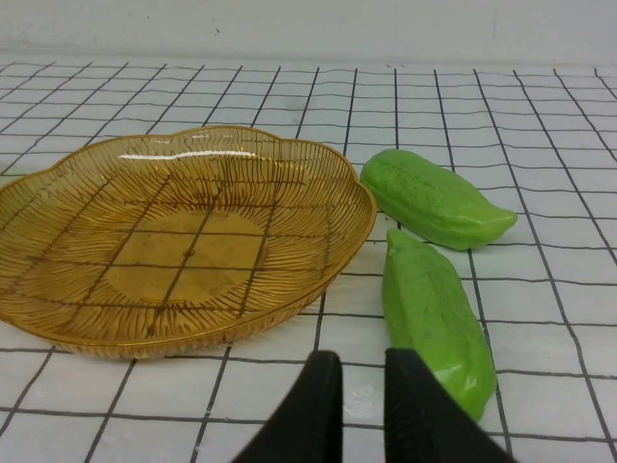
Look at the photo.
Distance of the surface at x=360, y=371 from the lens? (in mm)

About 307 mm.

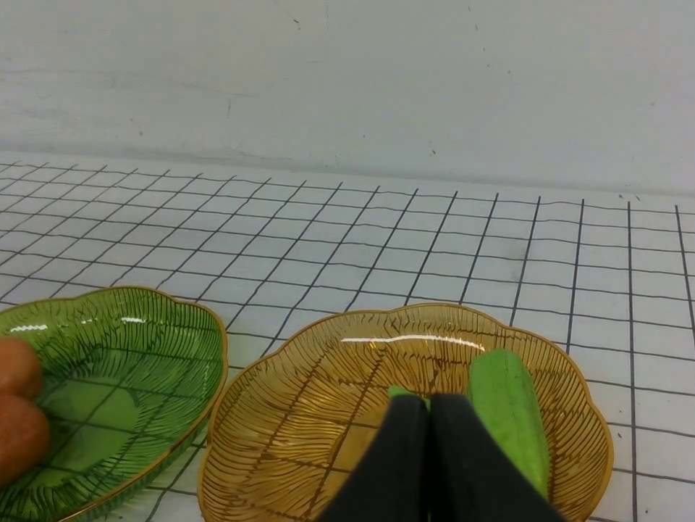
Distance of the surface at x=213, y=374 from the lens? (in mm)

About 495 mm.

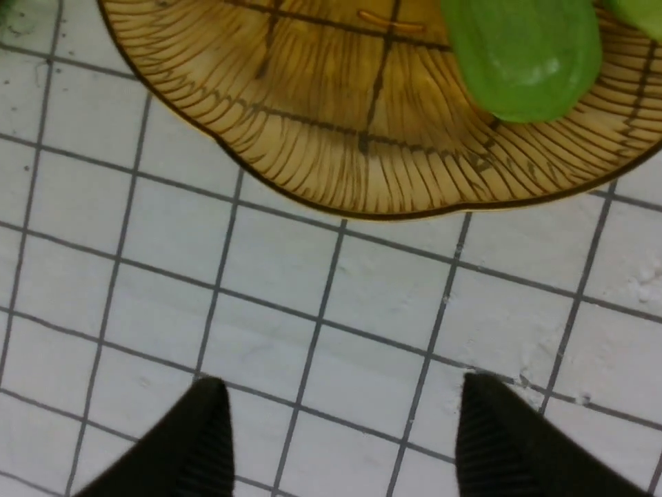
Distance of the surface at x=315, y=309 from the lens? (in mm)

About 264 mm.

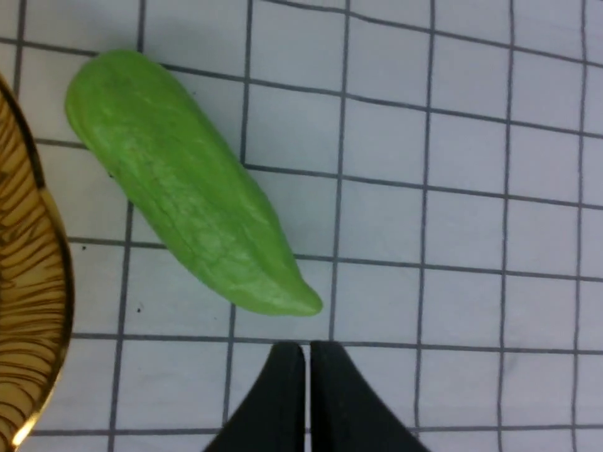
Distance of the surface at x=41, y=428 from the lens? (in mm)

About 224 mm.

